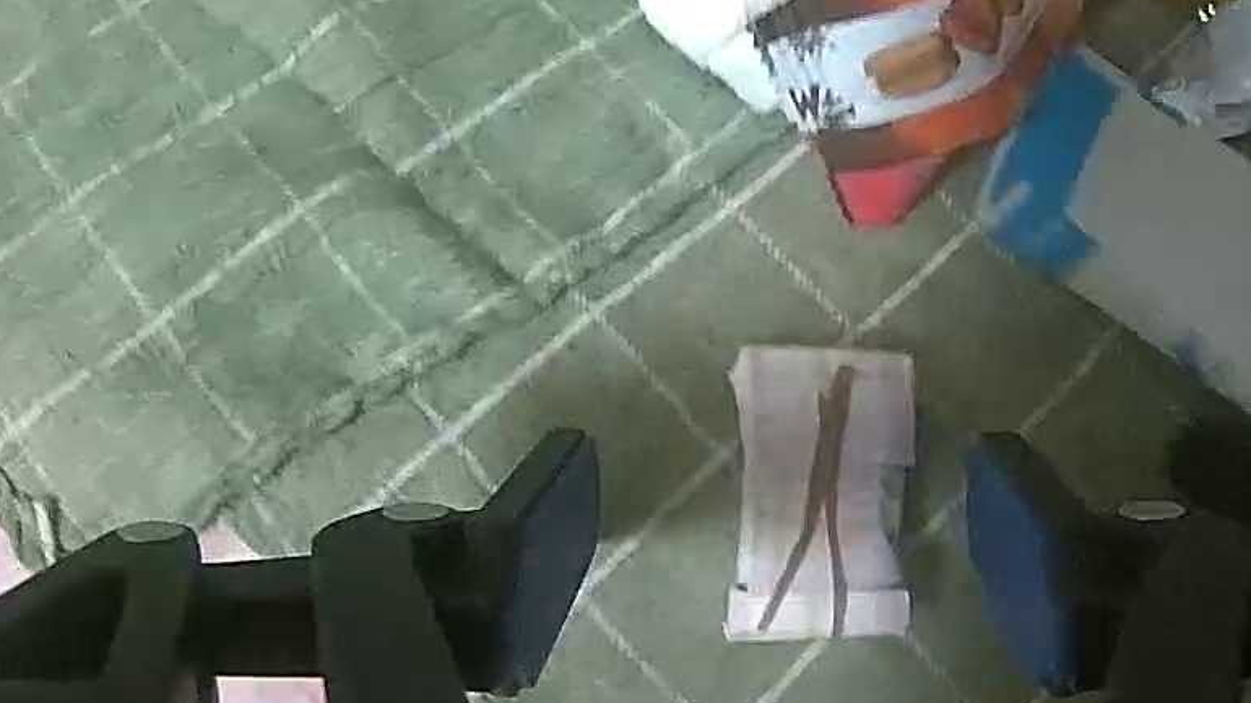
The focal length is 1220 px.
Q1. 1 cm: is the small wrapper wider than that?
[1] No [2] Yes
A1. 2

